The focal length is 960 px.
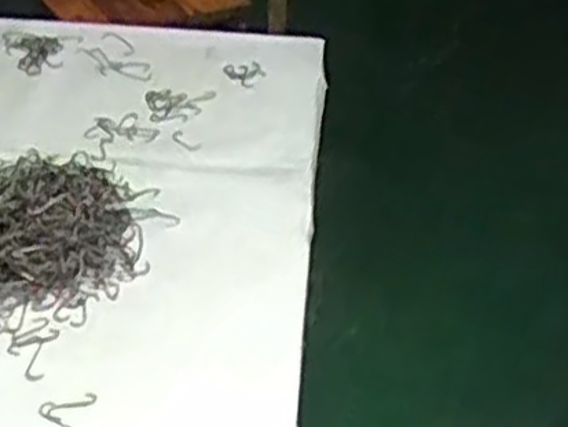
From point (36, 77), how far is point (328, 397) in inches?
35.84

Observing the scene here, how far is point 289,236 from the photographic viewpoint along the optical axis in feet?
2.346

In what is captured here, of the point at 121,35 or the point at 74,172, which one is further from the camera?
the point at 121,35

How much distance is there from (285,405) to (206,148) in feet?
0.891

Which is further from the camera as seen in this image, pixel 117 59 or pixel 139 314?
pixel 117 59

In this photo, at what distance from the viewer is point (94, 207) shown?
26.64 inches

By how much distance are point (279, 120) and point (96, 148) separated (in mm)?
157

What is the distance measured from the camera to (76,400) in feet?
1.966

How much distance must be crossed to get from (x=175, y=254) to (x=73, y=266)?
0.080m

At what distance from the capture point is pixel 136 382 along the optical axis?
62.1 centimetres

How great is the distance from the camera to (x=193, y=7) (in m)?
1.377

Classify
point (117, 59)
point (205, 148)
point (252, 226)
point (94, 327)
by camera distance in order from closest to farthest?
1. point (94, 327)
2. point (252, 226)
3. point (205, 148)
4. point (117, 59)

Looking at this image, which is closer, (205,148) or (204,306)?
(204,306)

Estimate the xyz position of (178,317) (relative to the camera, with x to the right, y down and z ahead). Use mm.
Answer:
(-74, 73, 674)

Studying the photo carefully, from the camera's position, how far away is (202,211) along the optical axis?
29.01 inches

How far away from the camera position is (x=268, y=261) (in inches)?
27.40

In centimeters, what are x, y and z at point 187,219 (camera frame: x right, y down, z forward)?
(-7.4, 0.5, 73.3)

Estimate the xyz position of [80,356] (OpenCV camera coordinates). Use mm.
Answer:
(-135, 94, 631)

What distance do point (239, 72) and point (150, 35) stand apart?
0.324ft

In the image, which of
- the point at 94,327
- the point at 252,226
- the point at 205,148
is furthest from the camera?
the point at 205,148

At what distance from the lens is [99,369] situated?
0.619 m

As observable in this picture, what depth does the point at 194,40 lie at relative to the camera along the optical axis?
2.979 ft

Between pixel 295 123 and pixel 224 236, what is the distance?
6.07 inches
